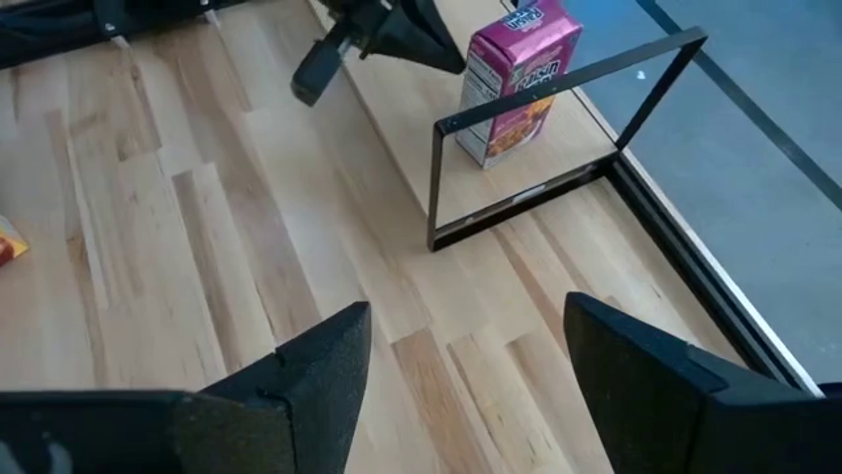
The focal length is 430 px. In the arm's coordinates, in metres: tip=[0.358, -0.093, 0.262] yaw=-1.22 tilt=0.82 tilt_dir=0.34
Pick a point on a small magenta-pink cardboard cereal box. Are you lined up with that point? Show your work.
Small magenta-pink cardboard cereal box: pixel (521, 46)
Going straight down, the gripper lands at: (439, 406)
Error right in the picture ≈ 0.052 m
Error up in the picture ≈ 0.212 m
Picture right, in the arm's axes = (cos(yaw), sin(yaw)) = (cos(-1.22), sin(-1.22)) = (0.344, -0.939)
Picture up, in the arm's axes = (-sin(yaw), cos(yaw)) = (0.939, 0.344)
Move = error right × picture right + error up × picture up = 0.052 × (0.344, -0.939) + 0.212 × (0.939, 0.344) = (0.217, 0.024) m
New position = tip + move = (0.358, -0.093) + (0.217, 0.024) = (0.575, -0.069) m
Distance to move = √(0.217² + 0.024²) = 0.218 m
Lined up (within 0.02 m)? 0.218 ≥ 0.02, so no
